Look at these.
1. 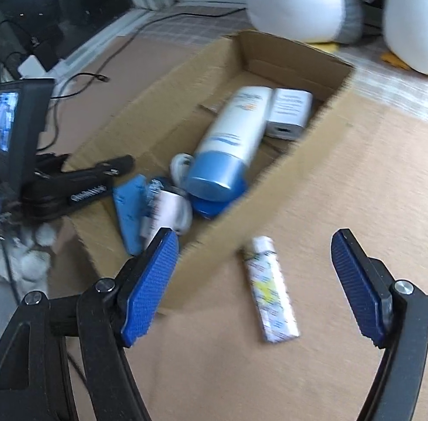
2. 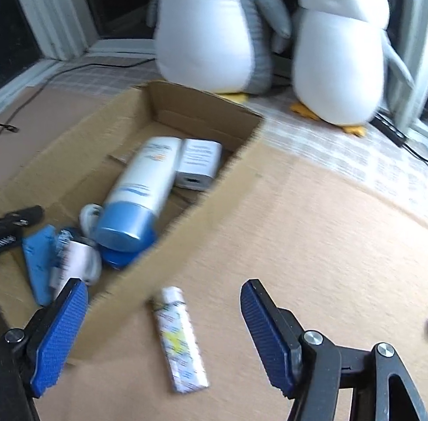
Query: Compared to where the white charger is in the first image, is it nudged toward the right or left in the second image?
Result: Left
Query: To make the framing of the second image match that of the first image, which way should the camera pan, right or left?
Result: Left
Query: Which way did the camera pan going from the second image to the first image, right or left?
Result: Left
